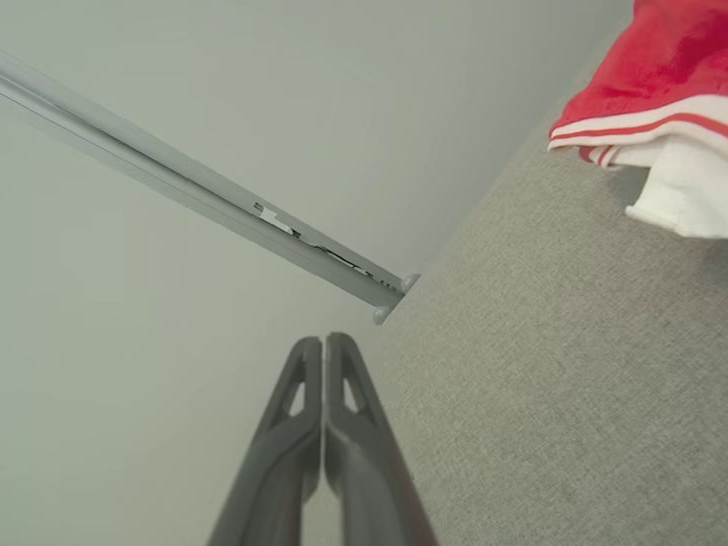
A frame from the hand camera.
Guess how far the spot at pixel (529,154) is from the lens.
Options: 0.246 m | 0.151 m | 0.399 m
0.399 m
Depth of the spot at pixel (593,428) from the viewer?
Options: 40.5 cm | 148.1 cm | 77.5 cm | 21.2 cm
21.2 cm
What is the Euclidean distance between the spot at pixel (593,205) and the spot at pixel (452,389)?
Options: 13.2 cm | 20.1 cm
13.2 cm
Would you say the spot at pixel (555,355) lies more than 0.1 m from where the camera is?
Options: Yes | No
Yes
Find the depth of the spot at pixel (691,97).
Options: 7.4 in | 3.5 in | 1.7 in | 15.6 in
7.4 in
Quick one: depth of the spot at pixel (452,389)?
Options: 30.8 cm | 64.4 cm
30.8 cm
